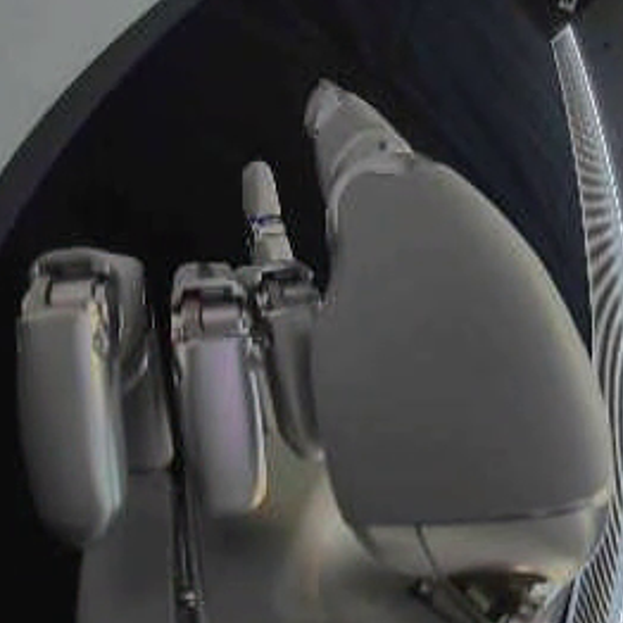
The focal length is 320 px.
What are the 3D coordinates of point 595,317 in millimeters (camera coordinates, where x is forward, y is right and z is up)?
(1111, 1276, -84)

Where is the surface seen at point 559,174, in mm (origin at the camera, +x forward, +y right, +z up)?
(1273, 1282, 519)

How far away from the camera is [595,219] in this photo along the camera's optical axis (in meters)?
1.18

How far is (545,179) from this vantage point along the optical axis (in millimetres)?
1194

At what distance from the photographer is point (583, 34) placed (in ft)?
4.48

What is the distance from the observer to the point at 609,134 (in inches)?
44.94

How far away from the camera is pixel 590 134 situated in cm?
126.7

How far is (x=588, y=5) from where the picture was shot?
1.32 m

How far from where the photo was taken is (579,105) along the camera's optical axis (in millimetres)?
1375

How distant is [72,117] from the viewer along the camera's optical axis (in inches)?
8.17

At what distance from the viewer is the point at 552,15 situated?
1568 mm

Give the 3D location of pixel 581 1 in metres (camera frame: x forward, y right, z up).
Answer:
(1.349, 2.016, 1.777)
